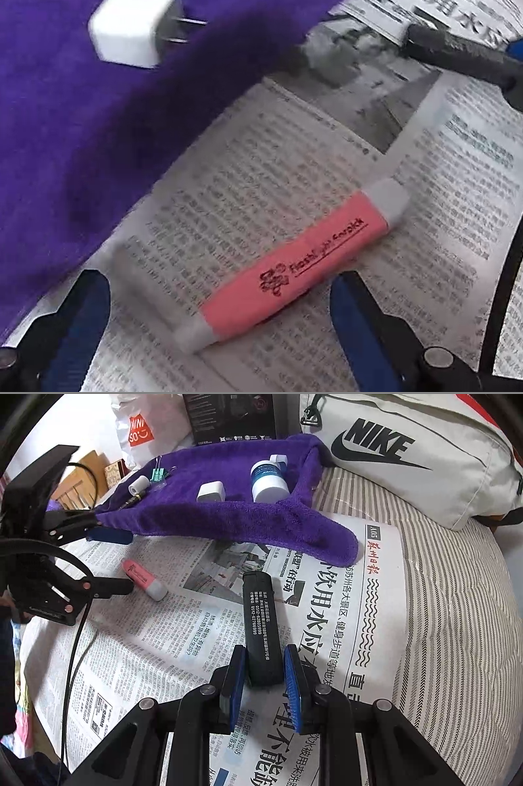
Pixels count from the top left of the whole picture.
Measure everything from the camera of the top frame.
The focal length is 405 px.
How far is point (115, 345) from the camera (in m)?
0.122
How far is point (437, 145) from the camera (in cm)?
14.6
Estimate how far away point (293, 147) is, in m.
0.151
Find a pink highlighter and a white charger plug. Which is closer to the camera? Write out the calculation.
Pink highlighter: at (292, 263), depth ≈ 12.0 cm
White charger plug: at (135, 37), depth ≈ 14.8 cm
Depths: 12.0 < 14.8
Answer: pink highlighter
